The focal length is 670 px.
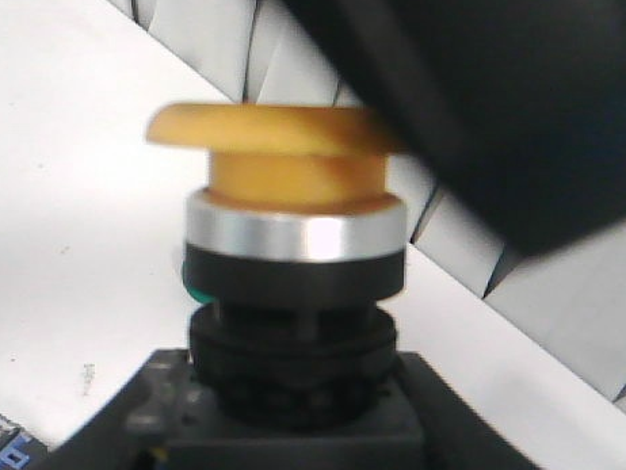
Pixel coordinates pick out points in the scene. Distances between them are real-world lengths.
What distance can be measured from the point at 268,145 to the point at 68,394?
373 millimetres

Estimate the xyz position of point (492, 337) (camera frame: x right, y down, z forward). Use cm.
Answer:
(15.0, 8.6, 56.6)

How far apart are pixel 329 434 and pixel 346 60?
46mm

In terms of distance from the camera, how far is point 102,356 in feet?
1.42

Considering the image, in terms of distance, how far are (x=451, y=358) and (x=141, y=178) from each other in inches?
11.64

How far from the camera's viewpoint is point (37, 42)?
0.65 metres

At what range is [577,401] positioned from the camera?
21.46 inches

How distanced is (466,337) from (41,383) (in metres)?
0.33

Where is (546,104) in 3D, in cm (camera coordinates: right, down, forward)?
(2.2, -1.2, 6.4)

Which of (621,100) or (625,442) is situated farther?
(625,442)

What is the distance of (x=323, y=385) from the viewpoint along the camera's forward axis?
0.09 m

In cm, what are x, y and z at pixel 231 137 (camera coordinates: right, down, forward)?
(-1.0, -1.2, 8.3)

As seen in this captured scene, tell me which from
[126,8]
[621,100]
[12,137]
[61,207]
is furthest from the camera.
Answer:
[126,8]

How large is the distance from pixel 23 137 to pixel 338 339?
534 millimetres

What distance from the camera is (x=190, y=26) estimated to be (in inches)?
26.49

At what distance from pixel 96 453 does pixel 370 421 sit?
0.04 m

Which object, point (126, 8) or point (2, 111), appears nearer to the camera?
point (2, 111)

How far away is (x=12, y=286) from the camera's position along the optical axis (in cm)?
45.0

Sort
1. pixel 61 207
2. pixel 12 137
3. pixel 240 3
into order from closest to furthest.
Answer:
pixel 61 207, pixel 12 137, pixel 240 3

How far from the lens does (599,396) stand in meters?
0.56

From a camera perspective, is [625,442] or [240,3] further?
[240,3]

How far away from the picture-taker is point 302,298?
84mm

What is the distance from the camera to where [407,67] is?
0.07m
